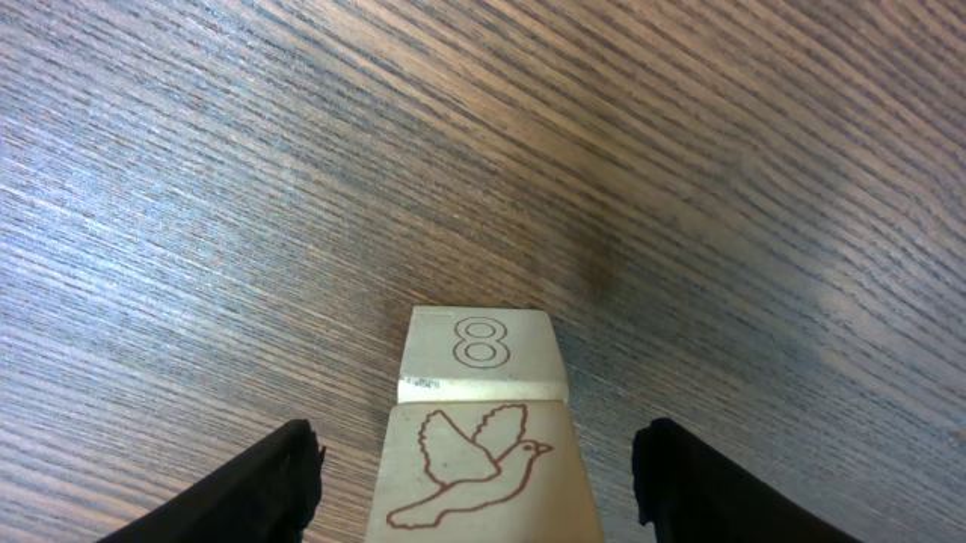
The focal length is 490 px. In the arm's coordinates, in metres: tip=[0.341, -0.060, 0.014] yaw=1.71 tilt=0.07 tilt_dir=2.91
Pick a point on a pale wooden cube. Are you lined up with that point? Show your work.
Pale wooden cube: pixel (480, 483)
Spot straight below the gripper: (477, 367)
Offset right in the picture: about 0.000 m
Offset up in the picture: about 0.013 m (measured parallel to the ground, though from here the point appears below the landing spot)
Picture right, in the arm's axes = (cos(yaw), sin(yaw)) = (cos(1.71), sin(1.71)) = (-0.139, 0.990)
Picture up, in the arm's axes = (-sin(yaw), cos(yaw)) = (-0.990, -0.139)
Move = offset right * picture right + offset up * picture up = 0.000 * (-0.139, 0.990) + 0.013 * (-0.990, -0.139) = (-0.013, -0.002) m
Target = tip + move = (0.341, -0.060) + (-0.013, -0.002) = (0.328, -0.062) m
Distance to move = sqrt((-0.013)^2 + (-0.002)^2) = 0.013 m
Lined up (within 0.02 m)? 0.013 < 0.02, so yes
